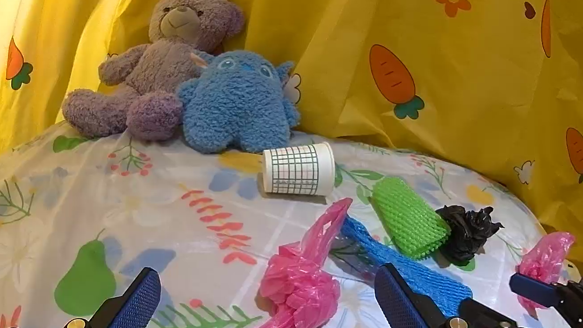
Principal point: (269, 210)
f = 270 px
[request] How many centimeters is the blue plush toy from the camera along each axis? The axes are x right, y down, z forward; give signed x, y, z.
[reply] (-4.3, -13.4, 38.0)
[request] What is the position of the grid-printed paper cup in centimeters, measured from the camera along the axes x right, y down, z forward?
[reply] (4.1, -2.8, 29.9)
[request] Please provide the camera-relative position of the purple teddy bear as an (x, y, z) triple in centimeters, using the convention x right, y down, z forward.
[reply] (-13.8, -32.8, 41.4)
